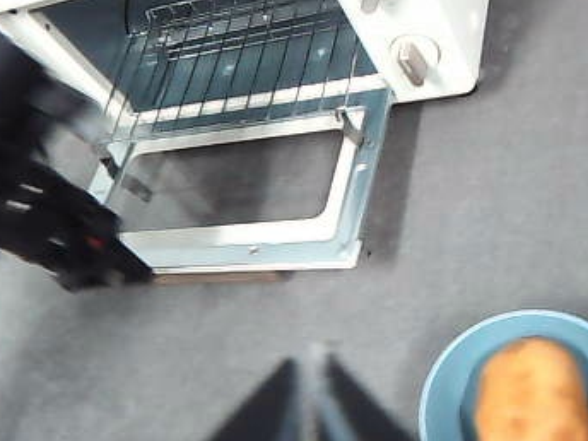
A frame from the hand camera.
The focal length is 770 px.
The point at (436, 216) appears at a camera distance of 57 cm.
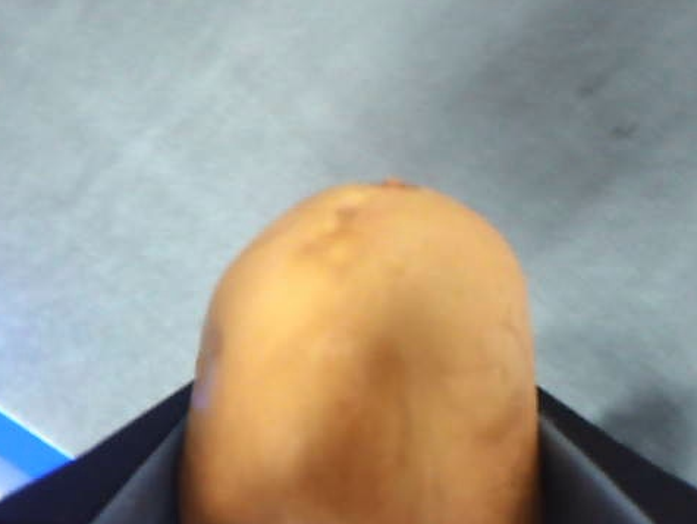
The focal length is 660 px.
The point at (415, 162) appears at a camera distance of 27 cm.
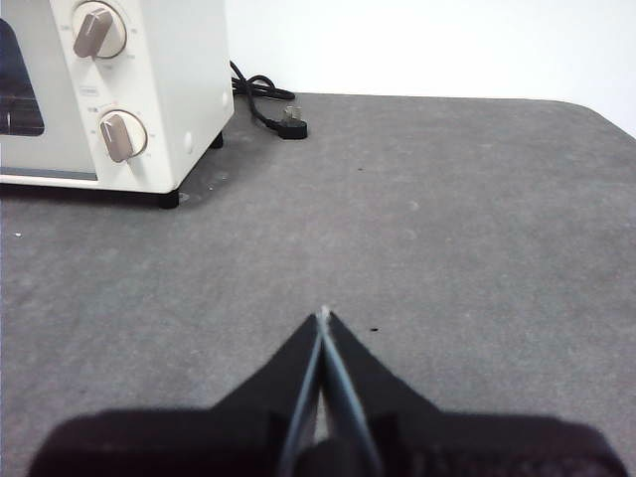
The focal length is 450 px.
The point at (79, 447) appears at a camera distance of 5 cm.
